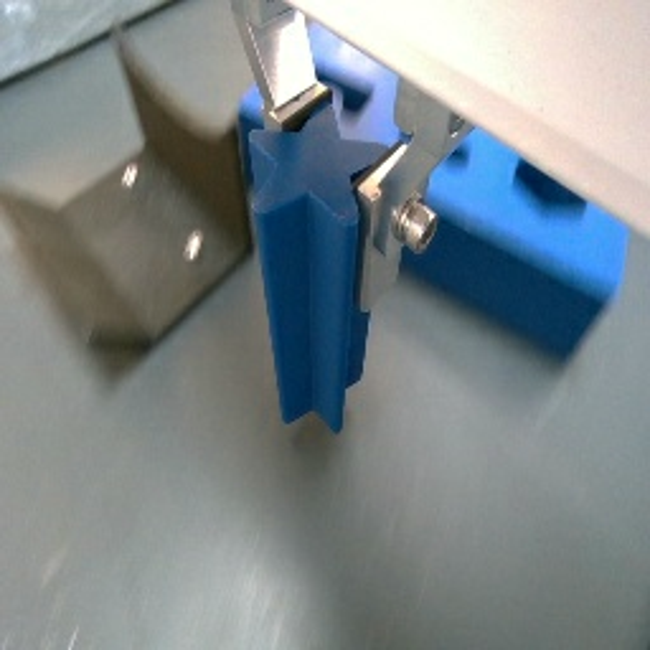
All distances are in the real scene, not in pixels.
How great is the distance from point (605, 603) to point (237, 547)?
0.166 metres

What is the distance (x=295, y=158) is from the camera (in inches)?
4.69

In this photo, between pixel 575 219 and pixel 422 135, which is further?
pixel 575 219

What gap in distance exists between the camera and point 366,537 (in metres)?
0.186

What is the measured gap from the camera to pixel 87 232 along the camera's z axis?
262mm

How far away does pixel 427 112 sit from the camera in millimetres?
91

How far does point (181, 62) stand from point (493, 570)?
1.279ft

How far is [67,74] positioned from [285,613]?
390mm

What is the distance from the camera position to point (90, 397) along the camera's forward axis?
217 millimetres

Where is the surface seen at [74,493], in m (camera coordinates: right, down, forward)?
(-0.120, 0.063, 0.194)

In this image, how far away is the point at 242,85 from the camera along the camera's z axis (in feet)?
1.155

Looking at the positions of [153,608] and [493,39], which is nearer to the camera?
[493,39]

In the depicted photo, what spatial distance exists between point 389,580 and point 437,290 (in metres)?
0.132

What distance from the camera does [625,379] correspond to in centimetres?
22.3

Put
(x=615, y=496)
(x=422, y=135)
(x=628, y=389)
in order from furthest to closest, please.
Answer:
1. (x=628, y=389)
2. (x=615, y=496)
3. (x=422, y=135)

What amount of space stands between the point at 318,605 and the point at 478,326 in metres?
0.149

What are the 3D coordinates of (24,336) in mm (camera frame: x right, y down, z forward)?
(-175, 5, 234)

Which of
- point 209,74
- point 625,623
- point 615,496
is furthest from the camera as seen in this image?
point 209,74

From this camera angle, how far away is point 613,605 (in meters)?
0.174

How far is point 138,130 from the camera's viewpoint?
32.2 centimetres

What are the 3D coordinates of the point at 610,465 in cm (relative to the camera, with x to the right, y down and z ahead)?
(15.0, 5.4, 20.1)

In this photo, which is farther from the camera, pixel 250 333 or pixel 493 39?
pixel 250 333

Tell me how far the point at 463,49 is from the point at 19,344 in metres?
0.264
